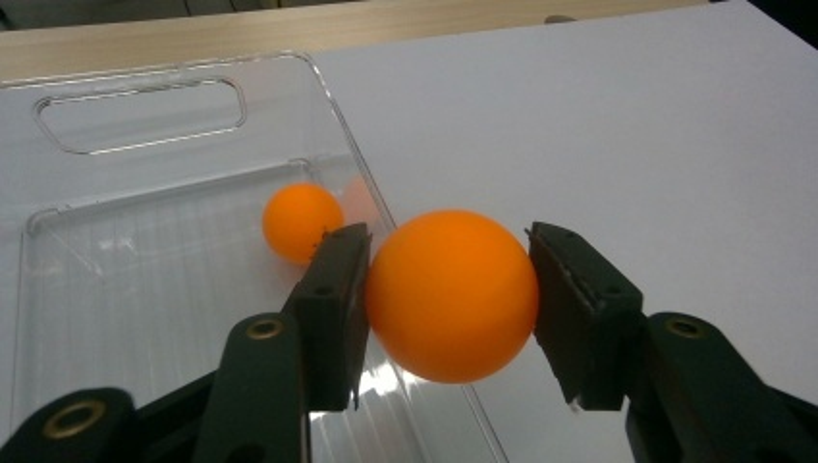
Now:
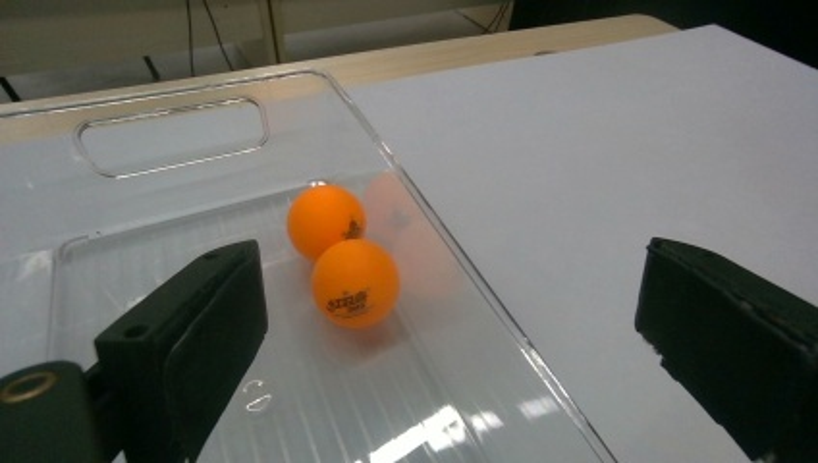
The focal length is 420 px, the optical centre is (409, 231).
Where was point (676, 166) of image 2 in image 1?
[670, 169]
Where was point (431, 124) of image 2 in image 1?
[424, 100]
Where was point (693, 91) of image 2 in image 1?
[705, 81]
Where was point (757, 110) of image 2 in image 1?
[766, 110]
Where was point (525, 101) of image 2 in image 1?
[527, 80]
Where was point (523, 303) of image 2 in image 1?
hidden
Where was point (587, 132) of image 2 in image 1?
[586, 122]
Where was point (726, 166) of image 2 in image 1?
[720, 173]
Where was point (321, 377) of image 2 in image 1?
hidden
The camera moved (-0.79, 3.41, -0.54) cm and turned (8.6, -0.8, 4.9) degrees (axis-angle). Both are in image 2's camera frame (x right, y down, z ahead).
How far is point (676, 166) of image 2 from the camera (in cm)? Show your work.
In image 1: (670, 169)
Lens distortion: small
Without the rotation = (670, 169) rotated by (-8.6, 0.8, -4.9) degrees = (671, 210)
Parallax in y = 210 - 166 = 44 px
Pixels from centre = 210 - 231 = -21 px
Depth = (focal length × move down - pixels from centre × move ahead) / parallax = (420 × 3.41 - (-21) × (-0.54)) / 44 = (1432.2 - 11.34) / 44 = 1420.86 / 44 = 32.3 cm
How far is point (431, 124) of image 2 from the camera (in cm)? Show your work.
In image 1: (424, 100)
Lens distortion: small
Without the rotation = (424, 100) rotated by (-8.6, 0.8, -4.9) degrees = (421, 165)
Parallax in y = 165 - 124 = 41 px
Pixels from centre = 165 - 231 = -66 px
Depth = (focal length × move down - pixels from centre × move ahead) / parallax = (420 × 3.41 - (-66) × (-0.54)) / 41 = (1432.2 - 35.64) / 41 = 1396.56 / 41 = 34.1 cm
